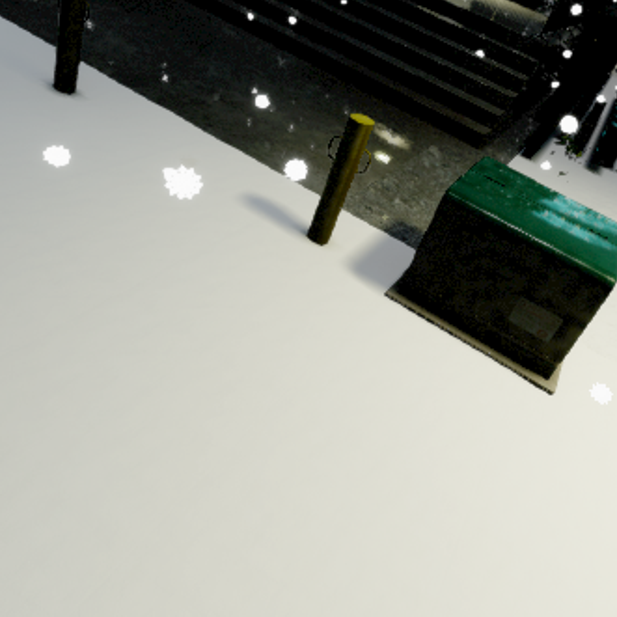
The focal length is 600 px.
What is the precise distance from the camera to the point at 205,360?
3748mm

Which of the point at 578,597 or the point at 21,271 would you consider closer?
the point at 578,597

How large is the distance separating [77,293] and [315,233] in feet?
6.64

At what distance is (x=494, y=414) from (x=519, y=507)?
713 millimetres

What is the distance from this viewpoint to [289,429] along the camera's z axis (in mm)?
3537

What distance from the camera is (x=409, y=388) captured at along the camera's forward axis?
408 cm

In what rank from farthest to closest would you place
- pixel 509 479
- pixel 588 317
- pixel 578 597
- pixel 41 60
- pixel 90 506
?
pixel 41 60 → pixel 588 317 → pixel 509 479 → pixel 578 597 → pixel 90 506

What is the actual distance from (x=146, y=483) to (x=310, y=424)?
982 millimetres

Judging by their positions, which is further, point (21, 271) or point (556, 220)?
point (556, 220)

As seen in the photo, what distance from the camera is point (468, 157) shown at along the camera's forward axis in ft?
27.8

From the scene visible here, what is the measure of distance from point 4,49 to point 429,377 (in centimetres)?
556

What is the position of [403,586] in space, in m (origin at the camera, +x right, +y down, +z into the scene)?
(0.47, 1.32, 3.01)

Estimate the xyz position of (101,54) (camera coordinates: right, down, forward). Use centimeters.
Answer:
(-249, -309, 715)

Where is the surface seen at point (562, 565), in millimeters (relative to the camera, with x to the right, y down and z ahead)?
(1405, 1397, 3350)

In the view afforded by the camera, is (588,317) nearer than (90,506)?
No

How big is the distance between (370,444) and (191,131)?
13.1ft

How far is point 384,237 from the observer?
5.61m

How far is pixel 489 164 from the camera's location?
16.5 feet

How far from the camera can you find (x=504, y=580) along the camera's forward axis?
126 inches

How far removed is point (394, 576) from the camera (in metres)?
3.04

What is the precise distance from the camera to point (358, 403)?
3.83 m

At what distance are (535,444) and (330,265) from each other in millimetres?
2074

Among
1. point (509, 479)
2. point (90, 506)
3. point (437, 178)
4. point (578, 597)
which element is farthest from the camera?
point (437, 178)
